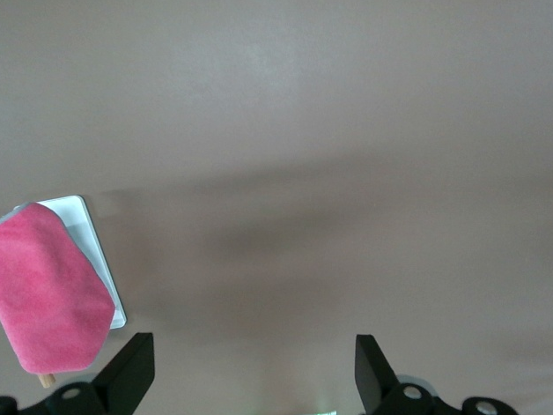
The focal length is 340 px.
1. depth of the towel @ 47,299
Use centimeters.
44.2 cm
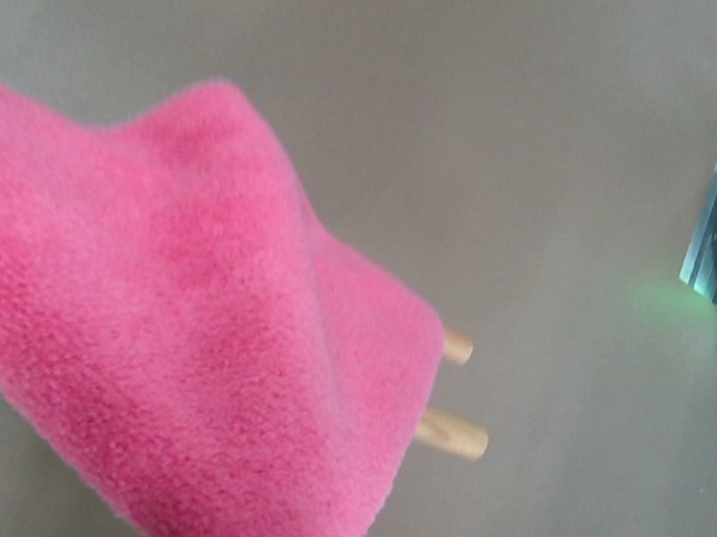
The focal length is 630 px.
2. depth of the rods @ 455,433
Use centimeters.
24.8 cm
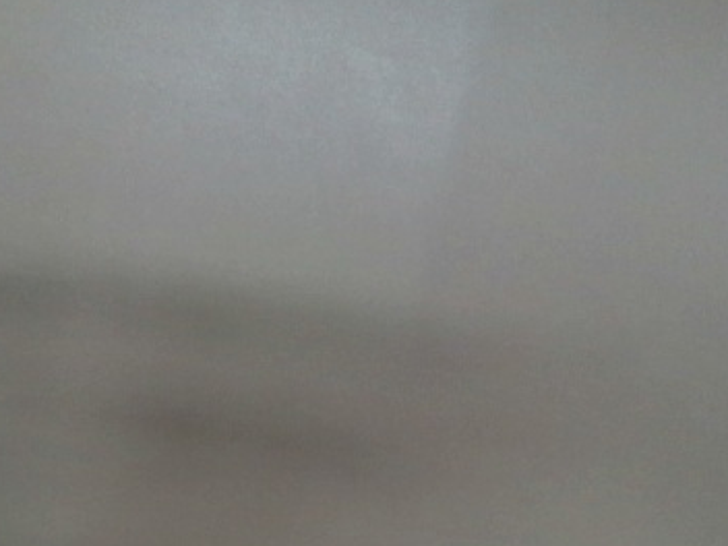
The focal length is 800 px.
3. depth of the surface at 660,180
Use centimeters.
57.3 cm
